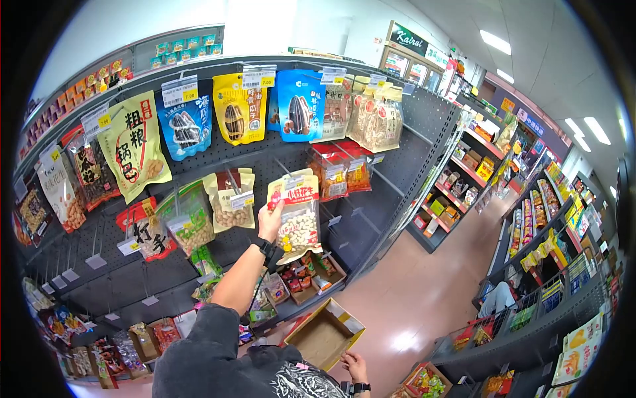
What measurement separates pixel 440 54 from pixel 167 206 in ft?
12.744

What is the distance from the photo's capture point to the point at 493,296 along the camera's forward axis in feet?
4.417

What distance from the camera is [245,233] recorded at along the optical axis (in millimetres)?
871

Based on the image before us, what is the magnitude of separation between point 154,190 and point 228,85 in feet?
1.199

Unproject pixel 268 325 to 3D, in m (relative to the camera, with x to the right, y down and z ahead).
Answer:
(-0.360, 0.802, 1.150)

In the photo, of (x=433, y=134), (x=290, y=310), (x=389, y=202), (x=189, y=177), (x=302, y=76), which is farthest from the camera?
(x=290, y=310)

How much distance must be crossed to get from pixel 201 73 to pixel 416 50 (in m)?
2.751

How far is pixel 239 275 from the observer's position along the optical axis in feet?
1.406

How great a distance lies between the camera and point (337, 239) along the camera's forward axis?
4.848ft

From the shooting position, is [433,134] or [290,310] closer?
[433,134]

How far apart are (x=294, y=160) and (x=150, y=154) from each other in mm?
542

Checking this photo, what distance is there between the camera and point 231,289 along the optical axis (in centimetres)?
40.5

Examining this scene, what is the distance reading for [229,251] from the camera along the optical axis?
0.883m

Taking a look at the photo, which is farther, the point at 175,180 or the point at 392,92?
the point at 392,92

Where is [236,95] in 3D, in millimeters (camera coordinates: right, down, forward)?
(-214, -273, 421)

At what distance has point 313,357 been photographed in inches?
34.10

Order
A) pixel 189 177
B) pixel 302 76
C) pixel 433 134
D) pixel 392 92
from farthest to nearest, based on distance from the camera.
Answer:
1. pixel 433 134
2. pixel 392 92
3. pixel 189 177
4. pixel 302 76

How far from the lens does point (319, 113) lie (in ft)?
1.814

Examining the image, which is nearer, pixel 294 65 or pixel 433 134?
pixel 294 65

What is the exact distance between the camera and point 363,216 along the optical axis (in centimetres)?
118.9

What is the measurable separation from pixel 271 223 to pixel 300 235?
10.8cm

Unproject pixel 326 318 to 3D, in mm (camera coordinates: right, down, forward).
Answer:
(24, 641, 1026)

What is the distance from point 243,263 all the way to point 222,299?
0.344ft
